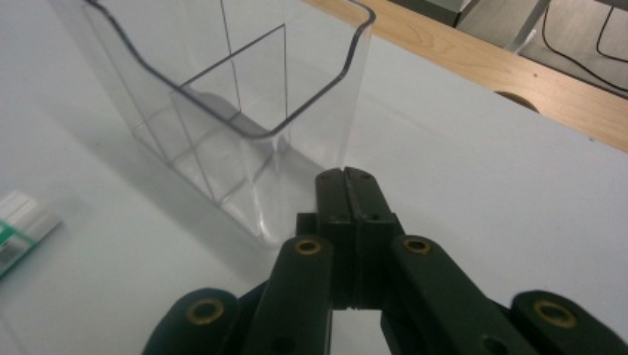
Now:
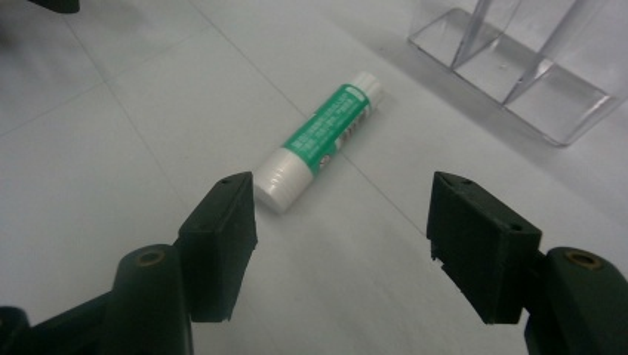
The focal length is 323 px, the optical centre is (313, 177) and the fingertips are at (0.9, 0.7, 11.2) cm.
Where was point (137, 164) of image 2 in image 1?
out of view
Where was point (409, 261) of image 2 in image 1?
out of view
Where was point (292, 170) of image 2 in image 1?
out of view
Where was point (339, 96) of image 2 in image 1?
out of view
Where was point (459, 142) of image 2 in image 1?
[157, 259]
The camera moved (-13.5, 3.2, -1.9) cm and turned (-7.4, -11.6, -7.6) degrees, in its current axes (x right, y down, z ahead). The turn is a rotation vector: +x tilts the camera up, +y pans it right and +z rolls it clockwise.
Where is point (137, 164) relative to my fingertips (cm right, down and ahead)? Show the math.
Same point in image 1: out of view, so can't triangulate
Depth by eye ≈ 20.0 cm
Right of the camera = (x - centre x) × depth / focal length = (137 - 313) × 20.0 / 323 = -10.9 cm
Down from the camera = (y - centre y) × depth / focal length = (164 - 177) × 20.0 / 323 = -0.8 cm
Offset = (right, down, depth) - fingertips = (-10.9, -0.8, 20.0) - (0.9, 0.7, 11.2) = (-11.8, -1.5, 8.8) cm
Between the fingers? no
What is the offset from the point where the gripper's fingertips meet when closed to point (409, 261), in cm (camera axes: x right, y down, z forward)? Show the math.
Same point in image 1: out of view, so can't triangulate
Depth by eye ≈ 16.4 cm
Right of the camera = (x - centre x) × depth / focal length = (409 - 313) × 16.4 / 323 = 4.9 cm
Down from the camera = (y - centre y) × depth / focal length = (261 - 177) × 16.4 / 323 = 4.3 cm
Offset = (right, down, depth) - fingertips = (4.9, 4.3, 16.4) - (0.9, 0.7, 11.2) = (4.0, 3.6, 5.2) cm
Between the fingers? no
